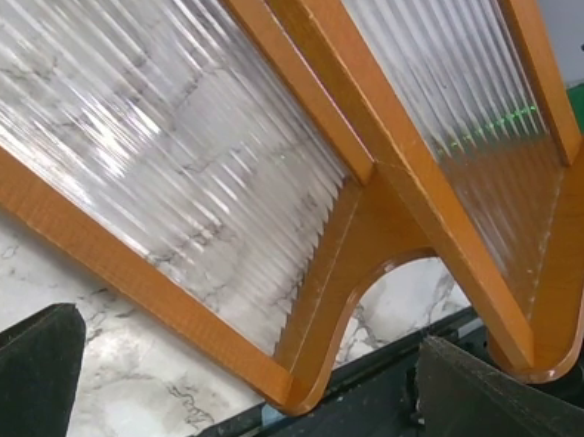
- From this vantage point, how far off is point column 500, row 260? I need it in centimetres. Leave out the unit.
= 26.2
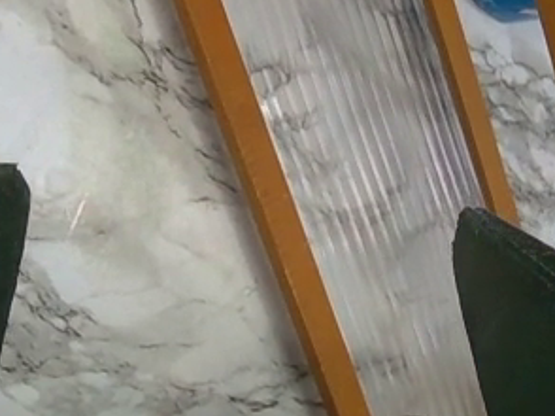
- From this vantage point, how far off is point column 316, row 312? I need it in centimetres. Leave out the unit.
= 35.2
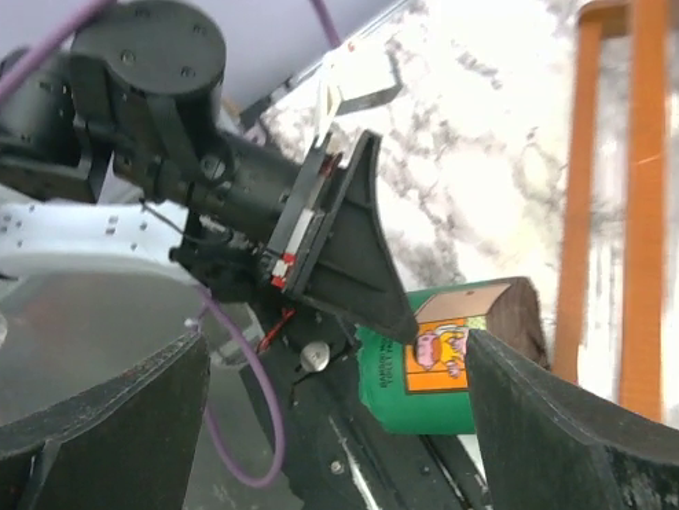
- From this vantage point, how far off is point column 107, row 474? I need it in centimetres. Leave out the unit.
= 9.0
